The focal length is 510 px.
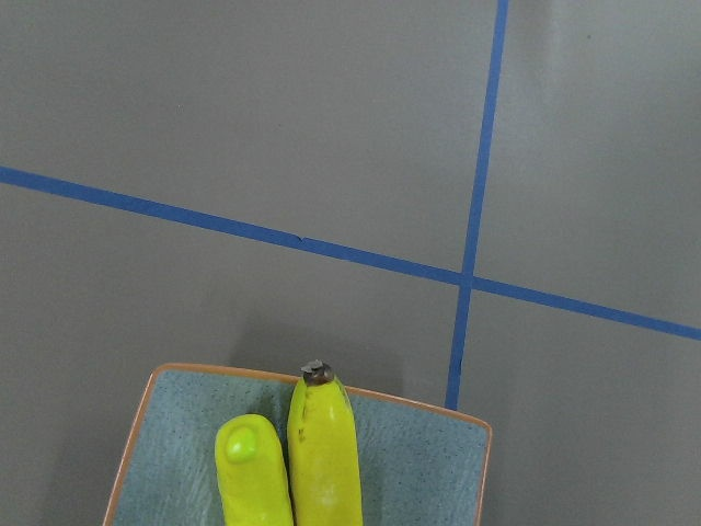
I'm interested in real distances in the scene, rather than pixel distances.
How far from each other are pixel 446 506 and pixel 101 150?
0.319m

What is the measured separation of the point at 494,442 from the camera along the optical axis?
1.276 ft

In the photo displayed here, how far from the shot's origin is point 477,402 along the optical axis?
389 mm

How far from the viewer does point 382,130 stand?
39.5 centimetres

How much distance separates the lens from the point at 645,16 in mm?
488

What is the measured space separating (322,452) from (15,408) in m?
0.192

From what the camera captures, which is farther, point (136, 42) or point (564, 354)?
point (564, 354)

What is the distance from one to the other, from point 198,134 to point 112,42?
0.277 ft

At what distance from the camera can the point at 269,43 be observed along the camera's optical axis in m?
0.379

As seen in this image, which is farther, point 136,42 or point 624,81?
point 624,81

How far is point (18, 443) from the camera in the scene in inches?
11.98

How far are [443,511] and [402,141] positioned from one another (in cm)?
26.3

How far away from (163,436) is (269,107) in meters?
0.234

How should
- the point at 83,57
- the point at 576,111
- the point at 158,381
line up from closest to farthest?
the point at 158,381 < the point at 83,57 < the point at 576,111

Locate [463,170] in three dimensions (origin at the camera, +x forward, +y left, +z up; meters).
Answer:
(0.411, -0.091, 0.077)

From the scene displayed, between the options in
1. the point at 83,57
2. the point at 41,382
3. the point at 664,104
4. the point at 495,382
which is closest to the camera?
the point at 41,382

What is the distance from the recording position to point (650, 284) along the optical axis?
0.449 meters

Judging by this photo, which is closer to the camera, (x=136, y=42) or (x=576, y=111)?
(x=136, y=42)

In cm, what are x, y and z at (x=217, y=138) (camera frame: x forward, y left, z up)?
(36.0, 9.4, 8.9)

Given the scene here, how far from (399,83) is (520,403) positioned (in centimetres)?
27.0

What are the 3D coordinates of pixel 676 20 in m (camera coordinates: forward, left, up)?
(0.499, -0.322, 0.242)

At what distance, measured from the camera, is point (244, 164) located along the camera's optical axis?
0.363 metres

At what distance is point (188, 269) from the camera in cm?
34.3
